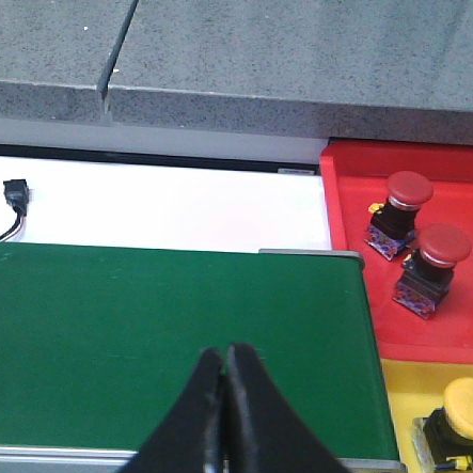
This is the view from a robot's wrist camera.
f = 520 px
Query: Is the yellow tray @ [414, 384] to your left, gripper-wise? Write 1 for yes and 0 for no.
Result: 0
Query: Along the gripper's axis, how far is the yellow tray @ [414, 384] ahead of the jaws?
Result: 23.0 centimeters more.
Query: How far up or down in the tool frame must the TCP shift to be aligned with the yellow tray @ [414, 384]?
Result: It's 16.2 centimeters down in the gripper's frame.
